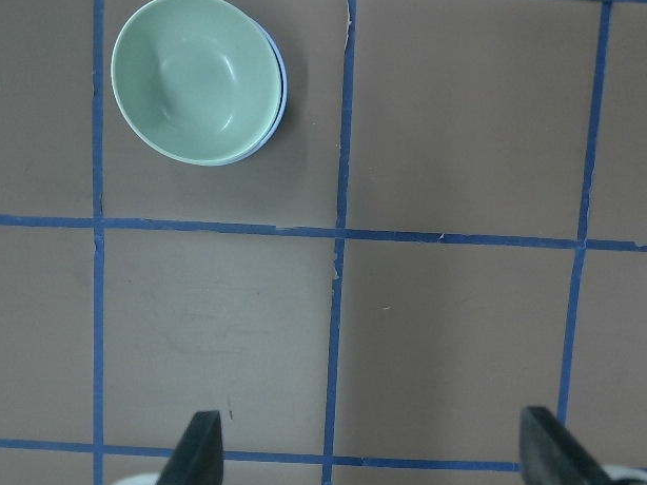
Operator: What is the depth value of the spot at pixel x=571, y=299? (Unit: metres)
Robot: ~0.494 metres.
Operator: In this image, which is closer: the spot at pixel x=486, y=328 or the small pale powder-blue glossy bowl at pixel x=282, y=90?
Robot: The small pale powder-blue glossy bowl at pixel x=282, y=90.
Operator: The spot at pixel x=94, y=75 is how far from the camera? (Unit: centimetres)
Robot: ~47.9 centimetres.
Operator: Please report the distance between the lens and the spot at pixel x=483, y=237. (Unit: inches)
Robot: ~19.3 inches.
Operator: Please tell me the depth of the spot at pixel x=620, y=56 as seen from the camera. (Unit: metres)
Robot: ~0.469 metres.
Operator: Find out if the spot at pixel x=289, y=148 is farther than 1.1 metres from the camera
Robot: No.
